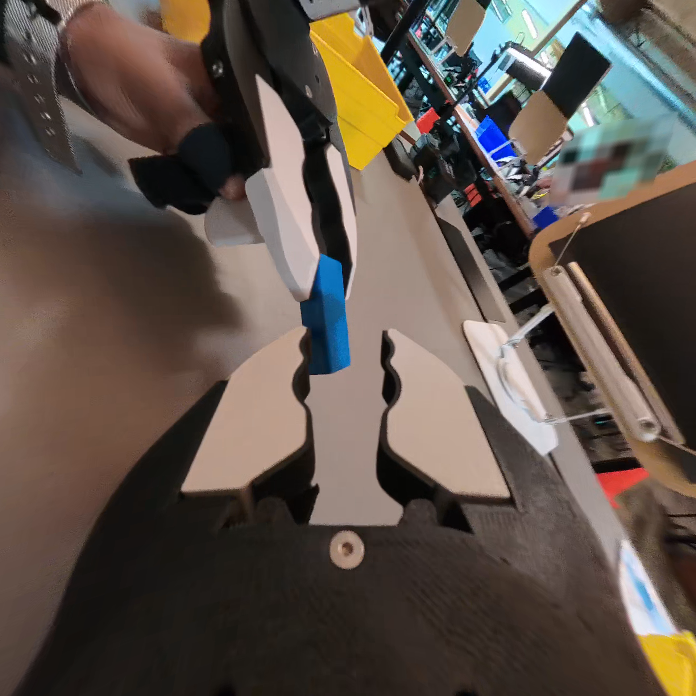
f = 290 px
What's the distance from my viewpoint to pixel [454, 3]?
approx. 259.0 centimeters

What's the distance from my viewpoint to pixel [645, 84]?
approx. 492.4 centimeters

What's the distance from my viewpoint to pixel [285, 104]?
approx. 14.8 centimeters

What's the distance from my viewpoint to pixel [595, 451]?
approx. 289.1 centimeters

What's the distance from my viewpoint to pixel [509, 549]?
approx. 5.4 centimeters

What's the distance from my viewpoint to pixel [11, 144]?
approx. 17.5 centimeters

